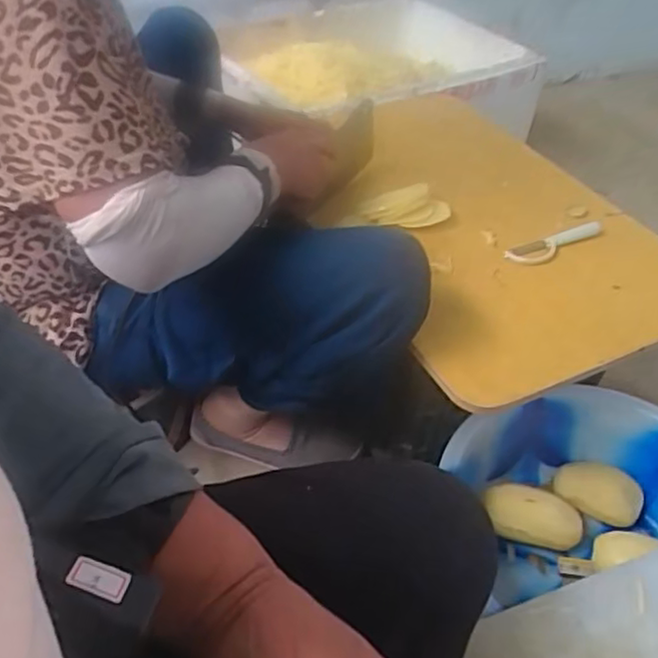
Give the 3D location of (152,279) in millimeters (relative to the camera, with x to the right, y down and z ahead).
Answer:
(-137, -38, 501)

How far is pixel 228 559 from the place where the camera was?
1.029 feet

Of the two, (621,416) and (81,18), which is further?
(621,416)

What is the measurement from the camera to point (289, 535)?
393mm

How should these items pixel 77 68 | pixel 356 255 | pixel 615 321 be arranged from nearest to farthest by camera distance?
pixel 77 68, pixel 356 255, pixel 615 321

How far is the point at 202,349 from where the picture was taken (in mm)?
640

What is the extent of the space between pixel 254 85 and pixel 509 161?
494 mm

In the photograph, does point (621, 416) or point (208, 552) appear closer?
point (208, 552)

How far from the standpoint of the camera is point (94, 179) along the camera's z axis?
1.478 ft

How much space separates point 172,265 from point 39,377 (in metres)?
0.21

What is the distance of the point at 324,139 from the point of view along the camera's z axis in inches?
29.70

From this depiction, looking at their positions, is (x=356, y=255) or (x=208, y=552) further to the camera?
(x=356, y=255)

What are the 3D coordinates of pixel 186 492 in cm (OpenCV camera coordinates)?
(-7.0, 8.0, 31.7)

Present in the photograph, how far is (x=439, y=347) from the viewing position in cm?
67.4

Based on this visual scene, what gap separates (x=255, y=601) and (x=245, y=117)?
24.94 inches

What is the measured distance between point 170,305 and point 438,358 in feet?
0.90

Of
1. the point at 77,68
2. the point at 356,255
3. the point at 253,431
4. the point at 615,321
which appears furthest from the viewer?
the point at 253,431

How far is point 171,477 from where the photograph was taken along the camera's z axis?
312 millimetres

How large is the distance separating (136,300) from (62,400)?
33.8 centimetres

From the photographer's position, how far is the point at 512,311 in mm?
715

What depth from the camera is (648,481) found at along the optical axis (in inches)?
33.41

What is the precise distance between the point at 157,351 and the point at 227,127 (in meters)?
0.31

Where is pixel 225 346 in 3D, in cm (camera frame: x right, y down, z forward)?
(-10.2, 1.7, 63.8)
